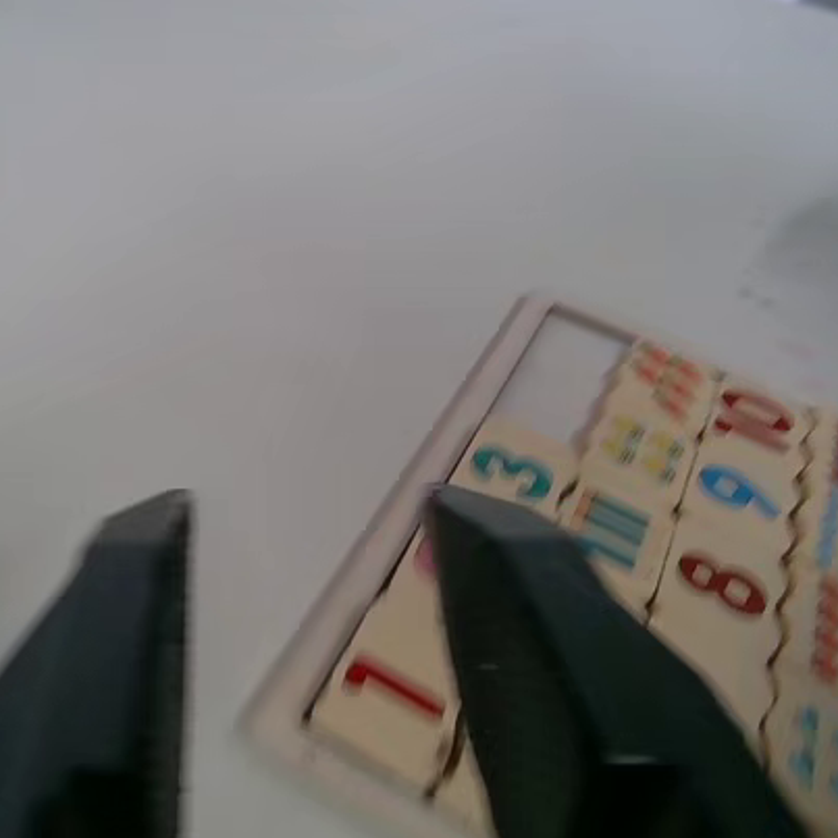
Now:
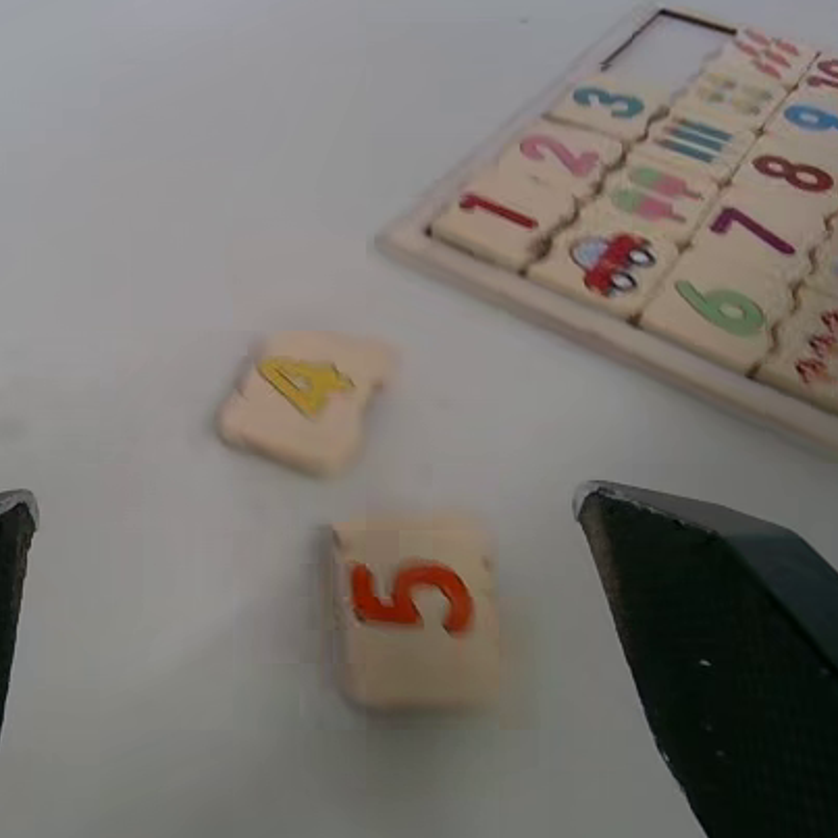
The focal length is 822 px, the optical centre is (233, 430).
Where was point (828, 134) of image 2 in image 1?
[747, 513]
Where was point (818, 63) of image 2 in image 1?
[721, 395]
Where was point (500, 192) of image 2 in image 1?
[394, 650]
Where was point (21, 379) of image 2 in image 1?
out of view
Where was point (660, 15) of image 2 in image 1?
[550, 315]
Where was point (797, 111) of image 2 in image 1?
[711, 476]
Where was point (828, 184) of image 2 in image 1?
[760, 601]
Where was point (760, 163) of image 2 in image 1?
[685, 567]
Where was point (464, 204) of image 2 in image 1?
[351, 676]
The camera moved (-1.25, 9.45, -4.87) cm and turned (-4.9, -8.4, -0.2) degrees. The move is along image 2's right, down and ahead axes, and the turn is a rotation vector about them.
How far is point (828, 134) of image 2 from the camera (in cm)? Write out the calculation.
In image 1: (747, 513)
Lens distortion: too large to triangulate
Depth: about 24.4 cm
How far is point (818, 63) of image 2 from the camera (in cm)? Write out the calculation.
In image 1: (721, 395)
Lens distortion: too large to triangulate
Depth: about 27.4 cm
